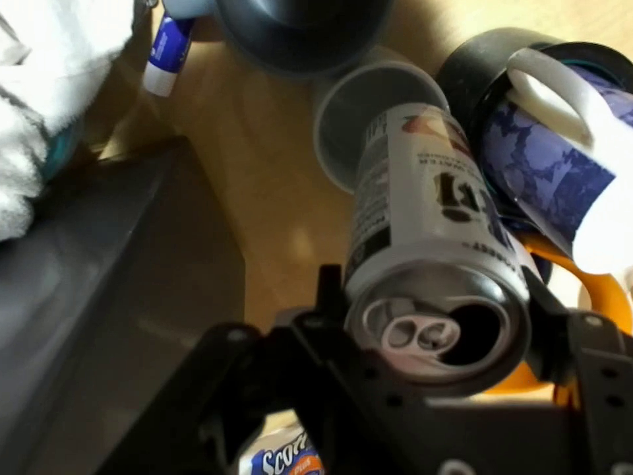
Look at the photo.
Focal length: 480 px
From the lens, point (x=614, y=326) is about 12.0 centimeters away.
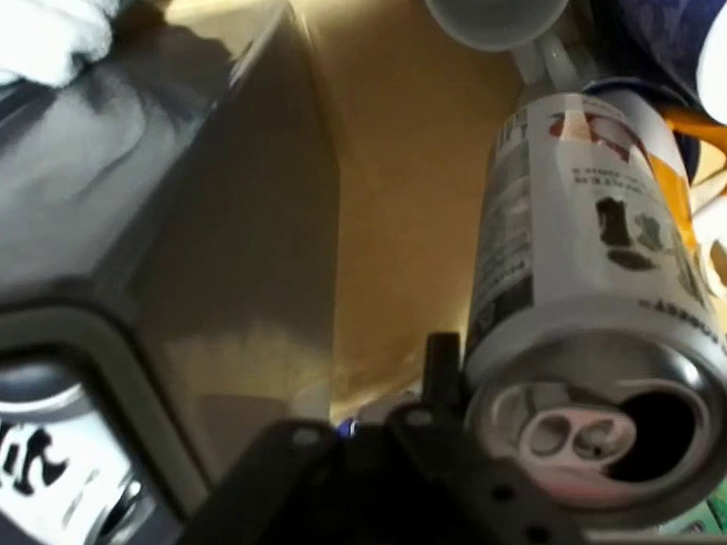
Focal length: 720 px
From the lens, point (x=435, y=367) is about 14.3 centimeters away.
